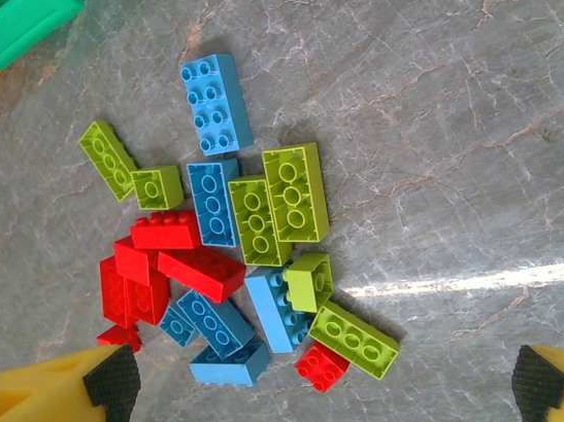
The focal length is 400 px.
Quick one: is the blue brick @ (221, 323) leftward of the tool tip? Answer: yes
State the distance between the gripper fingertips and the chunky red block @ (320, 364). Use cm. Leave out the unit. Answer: 22.9
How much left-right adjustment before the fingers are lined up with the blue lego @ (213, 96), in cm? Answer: left: 7.6
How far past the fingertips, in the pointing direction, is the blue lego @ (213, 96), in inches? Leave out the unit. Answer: 8.6
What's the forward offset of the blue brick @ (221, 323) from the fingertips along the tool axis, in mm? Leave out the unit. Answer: 194
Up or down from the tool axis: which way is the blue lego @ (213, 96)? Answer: up
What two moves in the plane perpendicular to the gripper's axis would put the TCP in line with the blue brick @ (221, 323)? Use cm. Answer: left: 8.6, then down: 16.0
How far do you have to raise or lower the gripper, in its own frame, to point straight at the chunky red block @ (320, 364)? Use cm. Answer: down: 16.7
